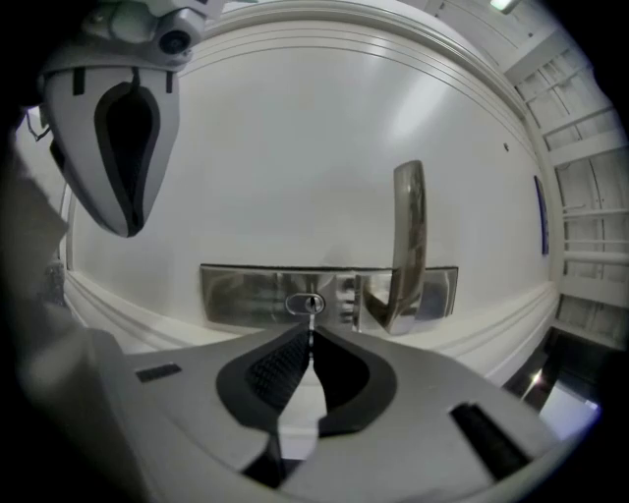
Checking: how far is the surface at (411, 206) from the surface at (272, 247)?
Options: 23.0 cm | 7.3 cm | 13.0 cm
13.0 cm
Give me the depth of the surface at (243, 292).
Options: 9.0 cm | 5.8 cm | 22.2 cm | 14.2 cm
14.2 cm
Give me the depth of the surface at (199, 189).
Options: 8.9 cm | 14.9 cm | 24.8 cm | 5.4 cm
14.9 cm
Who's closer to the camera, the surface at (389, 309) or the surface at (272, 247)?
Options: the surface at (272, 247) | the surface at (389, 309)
the surface at (389, 309)
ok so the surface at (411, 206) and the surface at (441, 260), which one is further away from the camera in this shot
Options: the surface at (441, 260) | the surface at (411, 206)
the surface at (441, 260)
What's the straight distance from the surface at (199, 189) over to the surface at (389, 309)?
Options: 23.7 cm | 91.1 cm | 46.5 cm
23.7 cm
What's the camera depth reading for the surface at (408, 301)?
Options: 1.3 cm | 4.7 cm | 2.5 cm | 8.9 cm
8.9 cm
